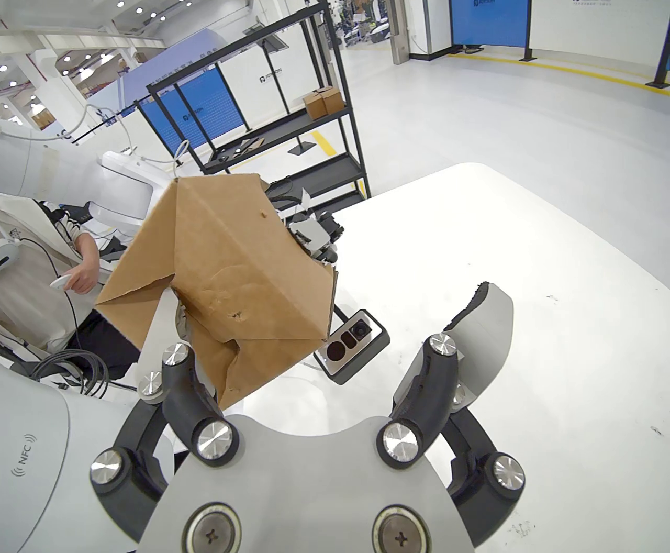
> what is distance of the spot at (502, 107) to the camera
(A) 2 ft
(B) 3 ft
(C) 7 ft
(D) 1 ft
(C) 7 ft
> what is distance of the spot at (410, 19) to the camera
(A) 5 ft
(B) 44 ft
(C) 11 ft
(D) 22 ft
(C) 11 ft
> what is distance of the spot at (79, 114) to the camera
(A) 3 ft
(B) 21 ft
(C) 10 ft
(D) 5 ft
(C) 10 ft
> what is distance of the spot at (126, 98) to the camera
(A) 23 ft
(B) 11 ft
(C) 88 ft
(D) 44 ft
(B) 11 ft
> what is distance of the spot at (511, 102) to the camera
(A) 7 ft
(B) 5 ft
(A) 7 ft
